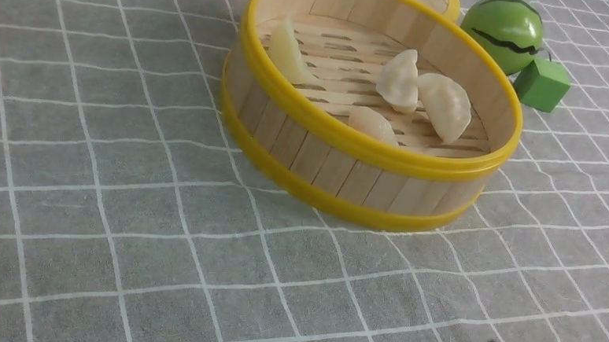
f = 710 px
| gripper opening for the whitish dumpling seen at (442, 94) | 3 centimetres. |
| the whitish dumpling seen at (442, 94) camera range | 53 centimetres. |
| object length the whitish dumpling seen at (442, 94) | 5 centimetres. |
